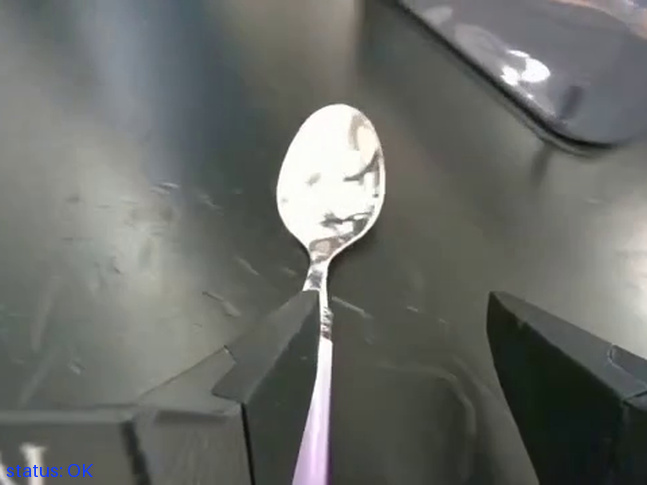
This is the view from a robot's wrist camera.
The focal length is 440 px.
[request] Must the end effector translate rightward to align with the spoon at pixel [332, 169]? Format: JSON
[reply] {"answer": false}
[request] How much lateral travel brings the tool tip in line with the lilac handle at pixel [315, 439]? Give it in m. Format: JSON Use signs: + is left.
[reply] {"left_m": 0.024}
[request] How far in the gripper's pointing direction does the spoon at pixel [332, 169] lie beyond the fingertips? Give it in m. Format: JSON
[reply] {"answer_m": 0.051}
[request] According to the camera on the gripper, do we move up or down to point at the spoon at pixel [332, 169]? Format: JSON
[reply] {"answer": "up"}
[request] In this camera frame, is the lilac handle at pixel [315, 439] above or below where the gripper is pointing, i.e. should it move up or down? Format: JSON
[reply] {"answer": "down"}
